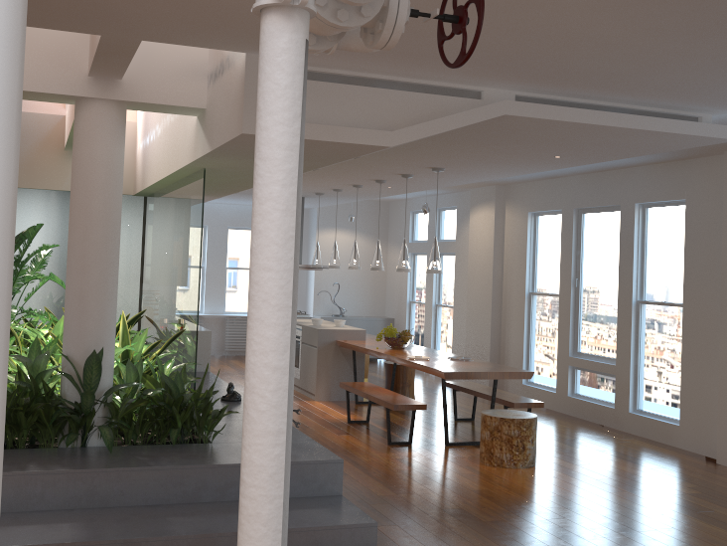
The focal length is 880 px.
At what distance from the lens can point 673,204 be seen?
28.4 ft

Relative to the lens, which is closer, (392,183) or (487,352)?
(392,183)

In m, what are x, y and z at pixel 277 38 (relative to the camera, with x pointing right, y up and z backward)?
(-0.18, 0.49, -1.83)

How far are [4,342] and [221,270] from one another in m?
13.2

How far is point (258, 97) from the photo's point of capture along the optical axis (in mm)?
1863

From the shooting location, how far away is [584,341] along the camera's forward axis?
32.6 feet

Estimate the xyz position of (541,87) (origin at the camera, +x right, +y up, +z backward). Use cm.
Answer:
(108, 113, -534)

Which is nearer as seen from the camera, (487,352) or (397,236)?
(487,352)

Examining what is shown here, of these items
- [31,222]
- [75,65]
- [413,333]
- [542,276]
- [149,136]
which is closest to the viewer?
[75,65]

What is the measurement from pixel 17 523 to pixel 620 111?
173 inches

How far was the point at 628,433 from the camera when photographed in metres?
9.06

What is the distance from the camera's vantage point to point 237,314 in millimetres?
14856

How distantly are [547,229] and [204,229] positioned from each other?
20.8 feet

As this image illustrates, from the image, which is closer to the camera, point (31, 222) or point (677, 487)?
point (677, 487)

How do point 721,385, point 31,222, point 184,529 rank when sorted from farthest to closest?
point 31,222, point 721,385, point 184,529

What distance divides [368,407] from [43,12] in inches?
226

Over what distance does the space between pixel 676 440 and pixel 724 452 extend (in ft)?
2.46

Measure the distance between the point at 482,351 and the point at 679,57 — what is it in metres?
7.53

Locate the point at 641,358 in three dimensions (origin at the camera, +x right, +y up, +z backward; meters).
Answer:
(2.81, -0.86, -9.03)

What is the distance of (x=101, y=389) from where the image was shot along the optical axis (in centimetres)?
563

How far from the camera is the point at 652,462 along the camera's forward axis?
301 inches

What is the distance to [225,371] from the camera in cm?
1263

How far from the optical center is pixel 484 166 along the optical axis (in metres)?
8.00
